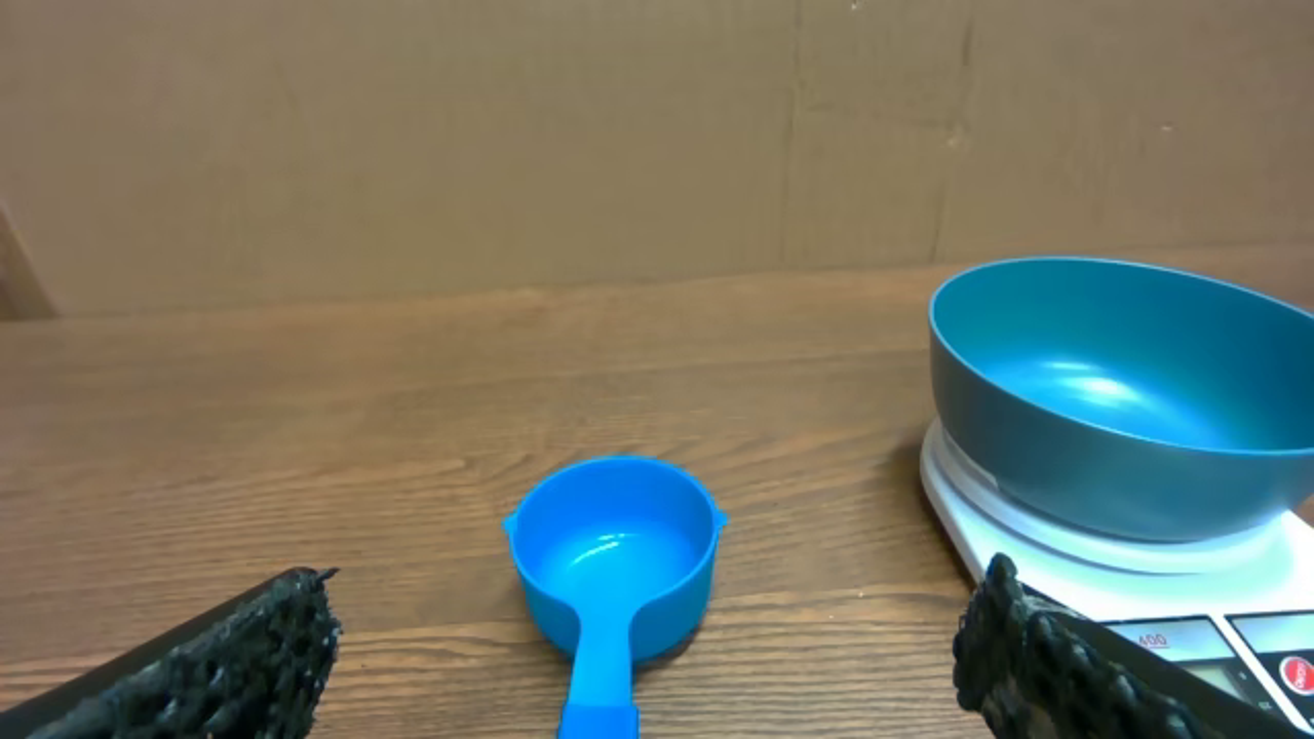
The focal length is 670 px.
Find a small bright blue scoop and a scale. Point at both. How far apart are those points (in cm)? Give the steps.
Small bright blue scoop: at (612, 530), depth ≈ 32.0 cm
Scale: at (1206, 598), depth ≈ 26.3 cm
Offset across the image ≈ 24.1 cm
Depth offset = 32.0 - 26.3 = 5.7 cm
Total distance = sqrt(offset across the image^2 + depth offset^2) = sqrt(24.1^2 + 5.7^2) = 24.8 cm
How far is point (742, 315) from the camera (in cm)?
54.3
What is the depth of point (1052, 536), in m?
0.279
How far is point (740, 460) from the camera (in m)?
0.384
